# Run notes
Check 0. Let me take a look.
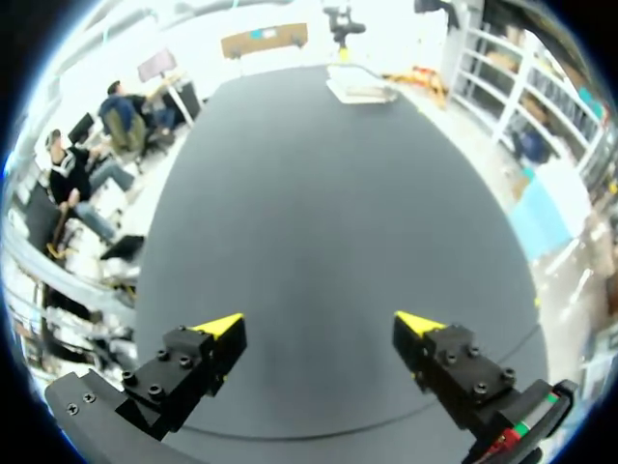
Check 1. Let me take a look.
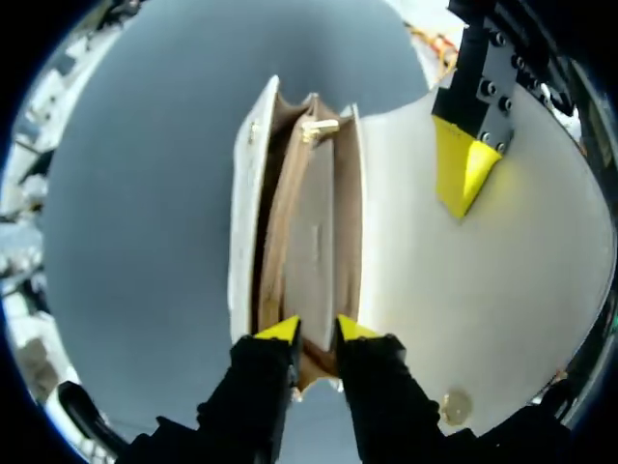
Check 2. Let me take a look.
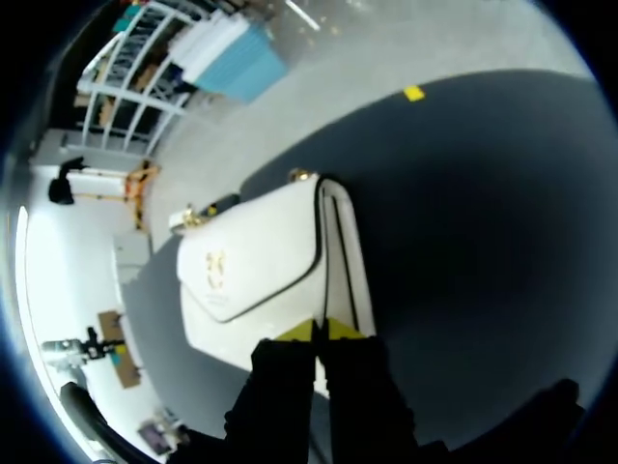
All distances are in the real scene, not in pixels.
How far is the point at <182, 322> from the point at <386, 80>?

About 1.375m.

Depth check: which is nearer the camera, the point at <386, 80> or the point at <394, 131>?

The point at <394, 131>.

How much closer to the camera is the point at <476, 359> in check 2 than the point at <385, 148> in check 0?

0.254m.

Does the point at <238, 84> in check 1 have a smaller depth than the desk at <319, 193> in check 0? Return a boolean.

True

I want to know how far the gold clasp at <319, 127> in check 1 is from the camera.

About 0.109m.

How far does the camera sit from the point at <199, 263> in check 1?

About 0.185m.

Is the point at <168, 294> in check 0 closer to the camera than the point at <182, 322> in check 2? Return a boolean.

True

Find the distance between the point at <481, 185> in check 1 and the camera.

About 0.062m.

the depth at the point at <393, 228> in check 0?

About 0.279m.

